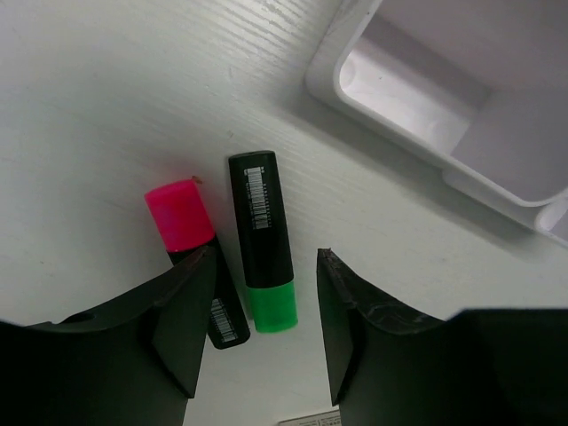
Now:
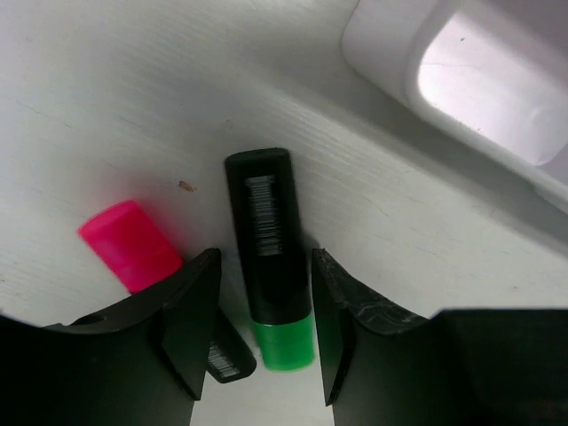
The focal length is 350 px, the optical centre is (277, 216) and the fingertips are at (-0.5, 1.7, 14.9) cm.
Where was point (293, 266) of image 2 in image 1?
[278, 238]
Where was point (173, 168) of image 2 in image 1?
[188, 164]
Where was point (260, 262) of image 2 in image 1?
[253, 235]
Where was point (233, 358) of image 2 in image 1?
[234, 324]
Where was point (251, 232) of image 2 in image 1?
[248, 210]
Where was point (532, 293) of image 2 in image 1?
[457, 264]
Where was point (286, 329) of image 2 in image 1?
[273, 292]
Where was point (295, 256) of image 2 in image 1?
[280, 230]
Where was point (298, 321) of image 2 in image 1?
[283, 285]
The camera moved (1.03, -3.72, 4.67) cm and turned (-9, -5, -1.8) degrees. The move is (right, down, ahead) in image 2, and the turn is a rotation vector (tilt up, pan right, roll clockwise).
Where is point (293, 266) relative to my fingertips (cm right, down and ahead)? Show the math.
Match in image 1: (278, 238)
Lens distortion: small
Without the rotation = (278, 238) rotated by (9, 5, 1.8) degrees = (309, 183)
Shift in y = 183 - 266 = -83 px
Pixels from centre = 183 - 216 = -33 px
Depth = (focal length * move down - pixels from centre * move ahead) / shift = (350 * (-3.72) - (-33) * 4.67) / (-83) = (-1302 - (-154.11)) / (-83) = -1147.89 / (-83) = 13.8 cm
Right of the camera = (x - centre x) * depth / focal length = (293 - 277) * 13.8 / 350 = 0.6 cm
Down from the camera = (y - centre y) * depth / focal length = (266 - 216) * 13.8 / 350 = 2.0 cm
From the fingertips = (right, down, depth) - fingertips = (0.6, 2.0, 13.8) - (-0.5, 1.7, 14.9) = (1.1, 0.3, -1.1) cm
Would the fingertips close on that exact spot? yes
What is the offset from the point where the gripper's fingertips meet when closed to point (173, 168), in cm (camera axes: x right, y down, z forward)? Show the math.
Match in image 1: (188, 164)
Lens distortion: small
Without the rotation = (188, 164) rotated by (9, 5, 1.8) degrees = (220, 105)
Shift in y = 105 - 168 = -63 px
Pixels from centre = 105 - 216 = -111 px
Depth = (focal length * move down - pixels from centre * move ahead) / shift = (350 * (-3.72) - (-111) * 4.67) / (-63) = (-1302 - (-518.37)) / (-63) = -783.63 / (-63) = 12.4 cm
Right of the camera = (x - centre x) * depth / focal length = (173 - 277) * 12.4 / 350 = -3.7 cm
Down from the camera = (y - centre y) * depth / focal length = (168 - 216) * 12.4 / 350 = -1.7 cm
From the fingertips = (right, down, depth) - fingertips = (-3.7, -1.7, 12.4) - (-0.5, 1.7, 14.9) = (-3.2, -3.4, -2.5) cm
Would the fingertips close on that exact spot? no
